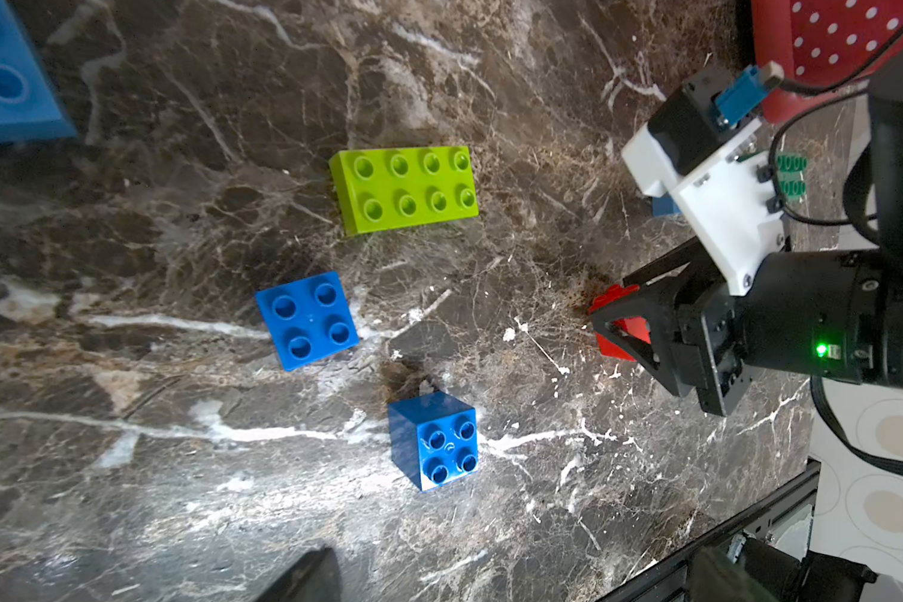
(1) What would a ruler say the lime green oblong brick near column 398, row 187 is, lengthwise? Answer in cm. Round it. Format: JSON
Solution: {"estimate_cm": 6}
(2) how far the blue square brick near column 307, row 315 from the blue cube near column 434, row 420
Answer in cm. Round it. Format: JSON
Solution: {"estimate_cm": 7}
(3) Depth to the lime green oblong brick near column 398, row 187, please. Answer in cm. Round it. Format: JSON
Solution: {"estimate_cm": 18}
